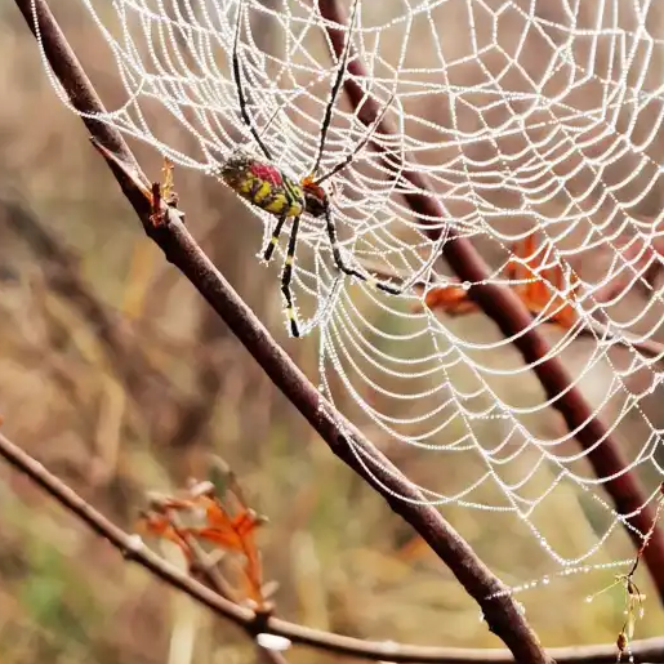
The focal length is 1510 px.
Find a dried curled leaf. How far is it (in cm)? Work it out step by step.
Location: (526, 285)
Edge pixels: (423, 298), (575, 281)
Size in pixels = √((575 − 423)² + (298 − 281)²) = 153 px
Actual size ≈ 3.7 cm
Depth = focal length × actual size / size in pixels = 1510 × 3.7 / 153 = 36.5 cm
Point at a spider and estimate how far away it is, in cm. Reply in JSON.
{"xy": [288, 187], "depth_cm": 29.6}
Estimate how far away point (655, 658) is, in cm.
31.6
